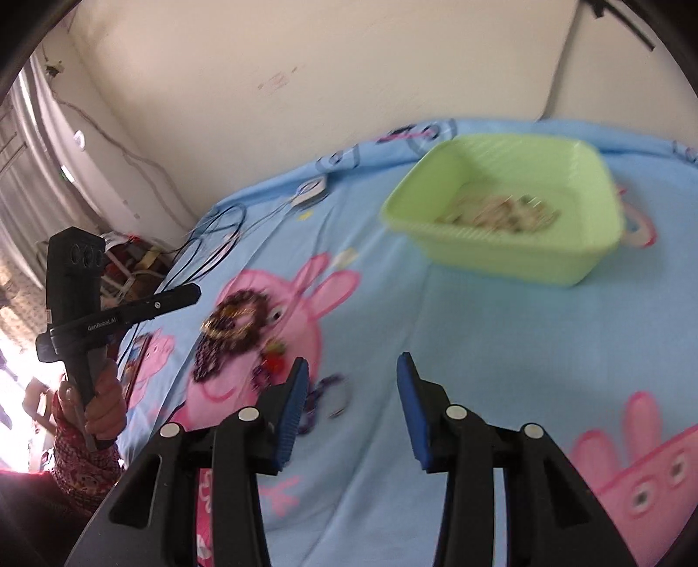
Operator: Compare the depth of the point at (446, 200) and the point at (323, 188). Which is farther?
Robot: The point at (323, 188)
Operator: Find the depth of the point at (362, 432).
Robot: 153 mm
Operator: Along the viewing direction, how far away is the point at (285, 397)?
Robot: 87 mm
Operator: I need to know which is nearer the camera, the point at (315, 161) or the point at (496, 106).
Robot: The point at (496, 106)
Operator: Say the depth of the point at (281, 503).
Robot: 138 mm
Operator: Estimate, in the real 3D scene, the distance from the point at (496, 106) to the point at (323, 188).
Robot: 295 mm
